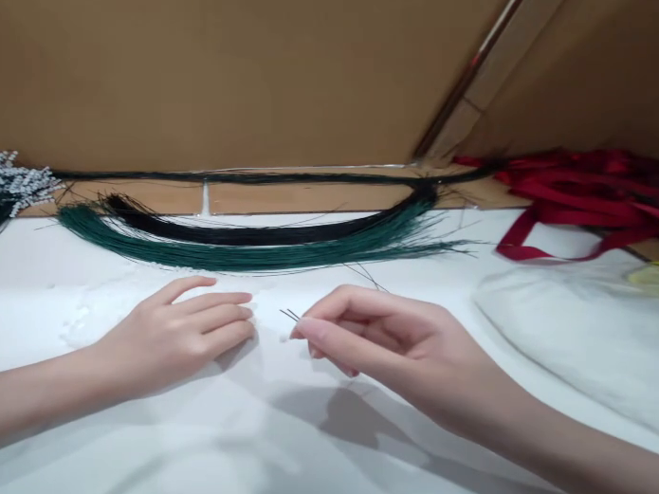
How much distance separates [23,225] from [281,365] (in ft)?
1.286

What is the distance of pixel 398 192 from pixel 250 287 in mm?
315

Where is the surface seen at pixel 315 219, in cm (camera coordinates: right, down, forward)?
(-1.9, -4.8, 41.8)

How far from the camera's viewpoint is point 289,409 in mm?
199

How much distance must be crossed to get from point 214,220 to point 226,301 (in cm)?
20.1

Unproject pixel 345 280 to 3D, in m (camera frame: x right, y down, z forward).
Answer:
(0.014, 0.044, 0.324)

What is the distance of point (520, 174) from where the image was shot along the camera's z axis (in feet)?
1.921

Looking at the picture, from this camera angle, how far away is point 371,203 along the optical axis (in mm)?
471

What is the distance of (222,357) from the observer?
0.217 metres

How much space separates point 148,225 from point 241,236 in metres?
0.122

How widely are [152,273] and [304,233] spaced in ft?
0.623

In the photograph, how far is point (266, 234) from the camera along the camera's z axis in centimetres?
36.7

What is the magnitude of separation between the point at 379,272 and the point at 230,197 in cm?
23.9

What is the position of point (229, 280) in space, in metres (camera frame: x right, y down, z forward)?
(-0.092, 0.043, 0.286)

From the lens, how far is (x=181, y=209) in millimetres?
380

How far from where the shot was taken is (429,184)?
1.720 feet

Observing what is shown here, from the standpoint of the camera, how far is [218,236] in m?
0.342

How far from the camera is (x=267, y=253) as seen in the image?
334 millimetres
